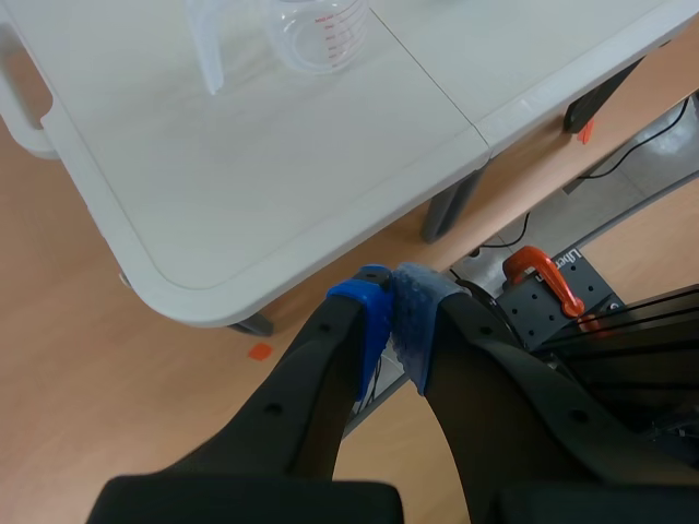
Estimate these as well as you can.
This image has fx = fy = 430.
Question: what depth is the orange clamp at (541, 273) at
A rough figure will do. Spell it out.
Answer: Forty-nine centimetres

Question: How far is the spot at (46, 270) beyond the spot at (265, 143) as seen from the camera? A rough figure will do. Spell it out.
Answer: Twenty centimetres

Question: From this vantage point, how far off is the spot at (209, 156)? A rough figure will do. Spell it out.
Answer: Thirty-three centimetres

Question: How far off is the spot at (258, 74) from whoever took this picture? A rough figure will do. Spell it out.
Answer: Thirty-five centimetres

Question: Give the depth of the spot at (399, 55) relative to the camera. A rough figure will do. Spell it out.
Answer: Thirty-five centimetres

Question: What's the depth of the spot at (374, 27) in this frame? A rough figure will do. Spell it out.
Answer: Thirty-five centimetres

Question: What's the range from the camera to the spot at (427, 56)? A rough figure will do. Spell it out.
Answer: Thirty-five centimetres

